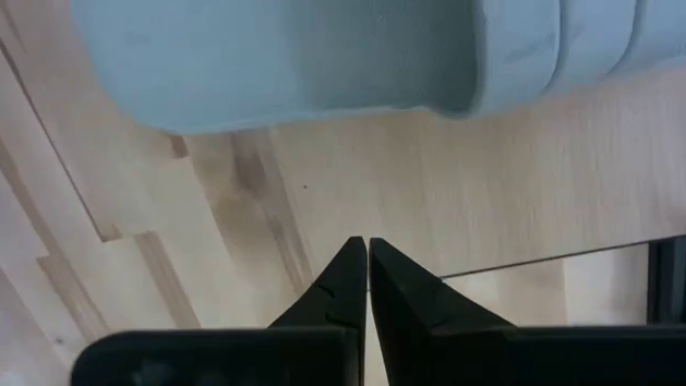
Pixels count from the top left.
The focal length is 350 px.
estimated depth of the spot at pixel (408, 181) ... 17cm
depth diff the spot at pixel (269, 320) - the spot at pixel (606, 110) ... 10cm
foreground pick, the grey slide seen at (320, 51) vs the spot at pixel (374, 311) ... the spot at pixel (374, 311)
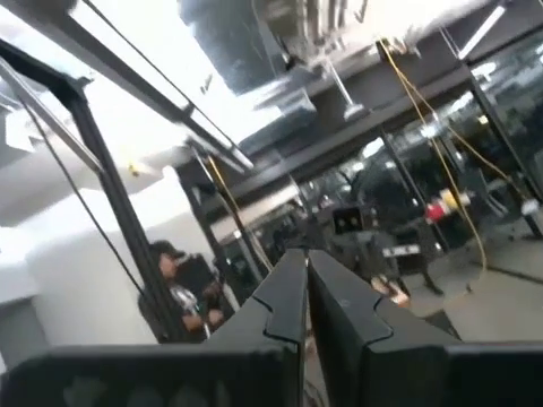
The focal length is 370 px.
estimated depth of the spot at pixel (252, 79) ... 317cm
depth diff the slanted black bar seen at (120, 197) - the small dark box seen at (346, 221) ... 29cm
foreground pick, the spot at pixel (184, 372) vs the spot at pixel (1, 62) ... the spot at pixel (184, 372)
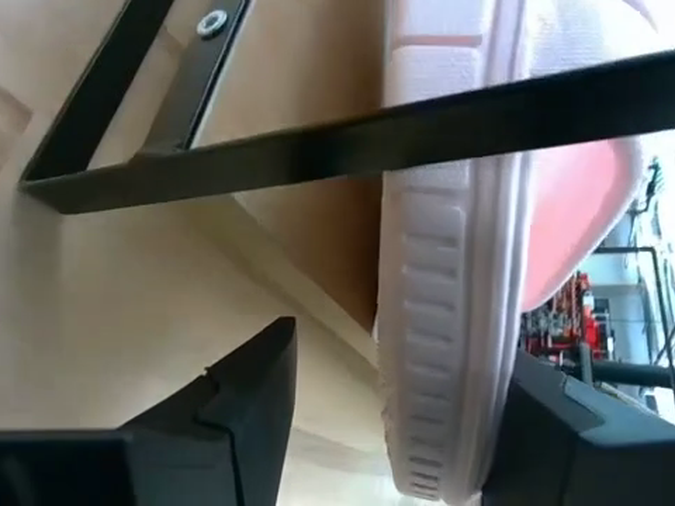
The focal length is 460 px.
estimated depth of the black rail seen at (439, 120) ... 6cm
